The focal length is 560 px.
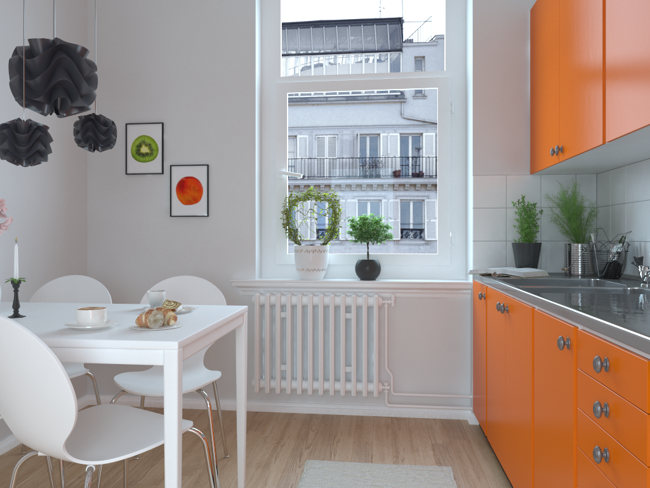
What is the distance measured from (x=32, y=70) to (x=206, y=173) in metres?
1.59

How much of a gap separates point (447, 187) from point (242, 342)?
5.75 ft

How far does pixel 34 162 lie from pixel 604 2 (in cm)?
215

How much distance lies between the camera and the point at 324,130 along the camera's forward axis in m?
3.57

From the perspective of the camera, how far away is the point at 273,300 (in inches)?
131

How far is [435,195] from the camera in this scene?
3483 mm

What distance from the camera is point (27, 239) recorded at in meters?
2.99

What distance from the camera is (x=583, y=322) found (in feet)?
4.78

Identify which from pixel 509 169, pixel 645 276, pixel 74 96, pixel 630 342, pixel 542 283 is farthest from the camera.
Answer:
pixel 509 169

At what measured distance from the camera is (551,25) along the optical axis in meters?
2.76

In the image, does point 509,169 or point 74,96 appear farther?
point 509,169

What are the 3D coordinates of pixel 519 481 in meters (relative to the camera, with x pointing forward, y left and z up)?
(2.13, -0.80, -0.92)

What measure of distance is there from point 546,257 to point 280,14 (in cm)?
222

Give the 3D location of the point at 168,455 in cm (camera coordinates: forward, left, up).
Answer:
(157, 39, -61)

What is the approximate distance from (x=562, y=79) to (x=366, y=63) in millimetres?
1317

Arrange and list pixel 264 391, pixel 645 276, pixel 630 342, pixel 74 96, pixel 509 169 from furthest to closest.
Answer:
pixel 264 391 > pixel 509 169 > pixel 645 276 > pixel 74 96 > pixel 630 342

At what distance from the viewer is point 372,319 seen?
3.36 meters

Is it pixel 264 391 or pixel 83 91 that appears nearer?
pixel 83 91

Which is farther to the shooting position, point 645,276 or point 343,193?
point 343,193

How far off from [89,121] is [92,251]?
1.50 m

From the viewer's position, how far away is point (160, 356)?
1.58m

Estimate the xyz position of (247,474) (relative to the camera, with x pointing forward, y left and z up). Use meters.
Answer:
(2.52, 0.27, -1.06)

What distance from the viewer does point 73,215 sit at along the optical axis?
11.3ft
